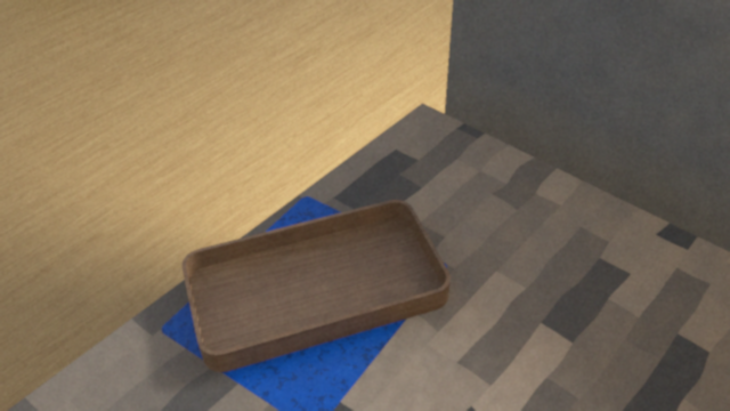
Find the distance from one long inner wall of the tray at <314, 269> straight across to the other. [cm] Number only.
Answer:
16.9
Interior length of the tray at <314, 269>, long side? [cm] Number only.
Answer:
31.9
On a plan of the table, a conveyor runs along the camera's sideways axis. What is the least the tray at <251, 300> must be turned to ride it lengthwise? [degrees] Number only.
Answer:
19
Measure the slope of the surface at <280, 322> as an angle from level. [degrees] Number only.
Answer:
0
